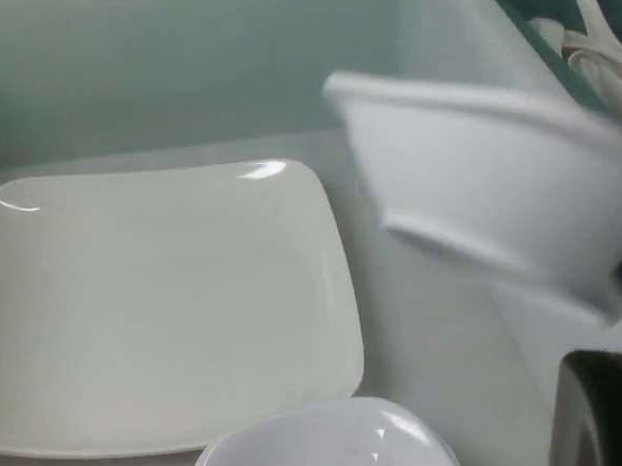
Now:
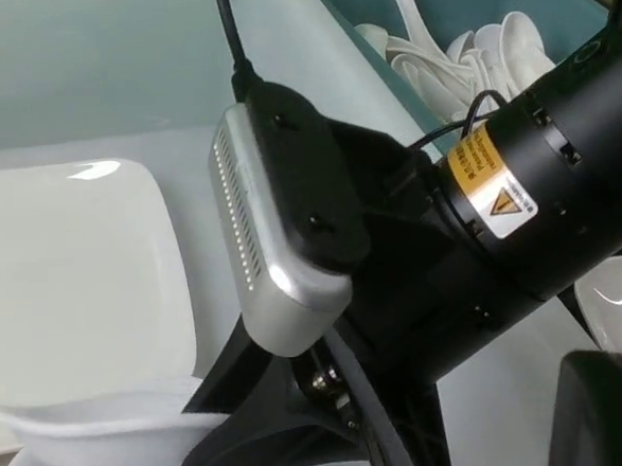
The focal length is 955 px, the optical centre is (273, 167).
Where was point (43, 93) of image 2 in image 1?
[212, 92]
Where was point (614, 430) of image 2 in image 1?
on the gripper
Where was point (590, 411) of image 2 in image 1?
on the gripper
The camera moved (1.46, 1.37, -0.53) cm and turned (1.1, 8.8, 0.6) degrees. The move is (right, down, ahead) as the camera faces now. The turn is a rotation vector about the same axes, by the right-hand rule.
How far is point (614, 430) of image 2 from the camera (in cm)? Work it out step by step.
In image 1: it moves with the camera, so can't triangulate
Estimated depth: about 9.3 cm
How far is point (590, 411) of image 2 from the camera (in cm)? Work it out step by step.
In image 1: it moves with the camera, so can't triangulate
Estimated depth: about 9.7 cm
